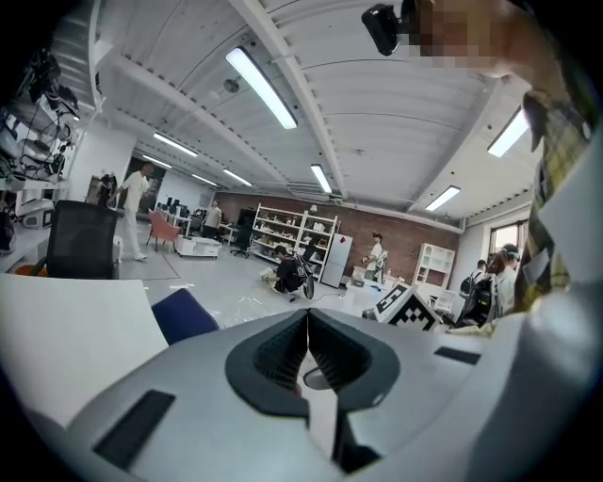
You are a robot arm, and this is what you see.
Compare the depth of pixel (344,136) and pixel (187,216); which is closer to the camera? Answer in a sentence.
That would be pixel (344,136).
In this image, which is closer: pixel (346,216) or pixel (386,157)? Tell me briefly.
Closer: pixel (386,157)
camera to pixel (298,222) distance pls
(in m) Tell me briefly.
4.58 metres from the camera.
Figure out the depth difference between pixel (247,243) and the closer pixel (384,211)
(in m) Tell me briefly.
0.88 metres, approximately.
